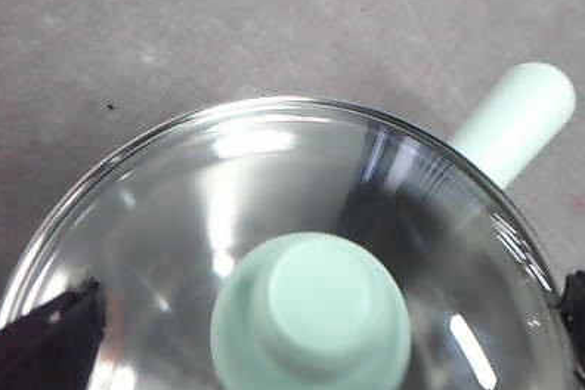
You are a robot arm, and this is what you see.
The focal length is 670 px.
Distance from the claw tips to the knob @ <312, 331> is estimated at 1.1 inches.
